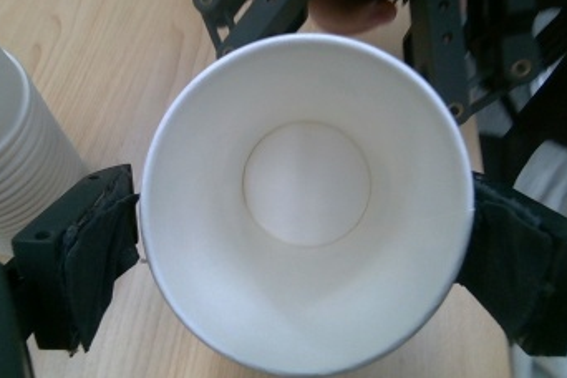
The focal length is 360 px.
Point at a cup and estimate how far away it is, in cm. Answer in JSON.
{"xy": [307, 194], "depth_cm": 11.8}
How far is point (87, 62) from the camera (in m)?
0.275
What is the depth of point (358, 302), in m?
0.087
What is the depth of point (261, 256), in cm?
10.5
